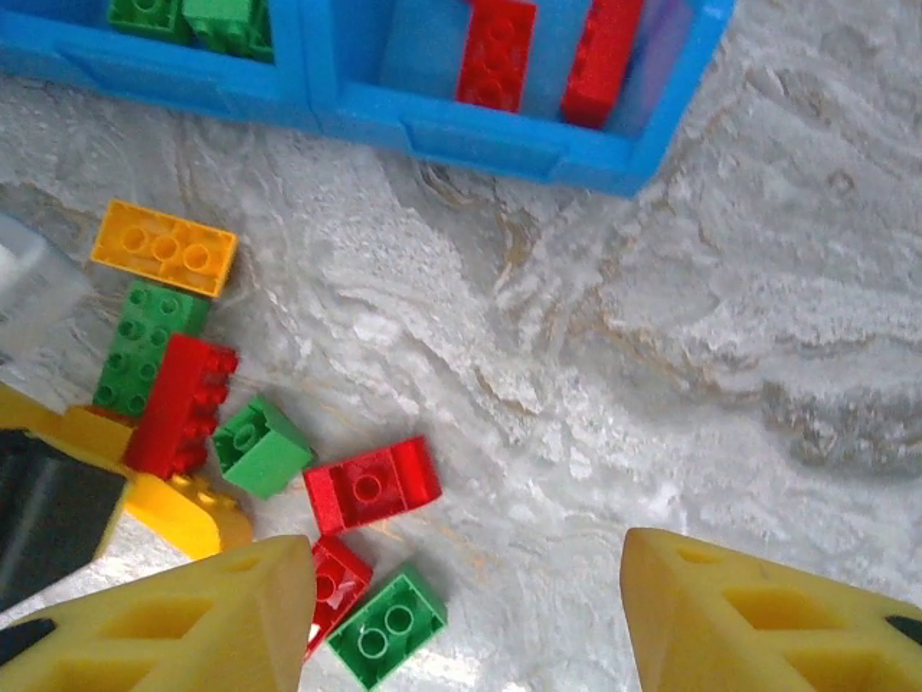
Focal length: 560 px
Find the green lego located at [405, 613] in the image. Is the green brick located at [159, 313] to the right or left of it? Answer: left
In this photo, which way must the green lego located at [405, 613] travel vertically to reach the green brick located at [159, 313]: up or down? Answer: up
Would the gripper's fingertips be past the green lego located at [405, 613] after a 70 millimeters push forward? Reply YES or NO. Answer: NO
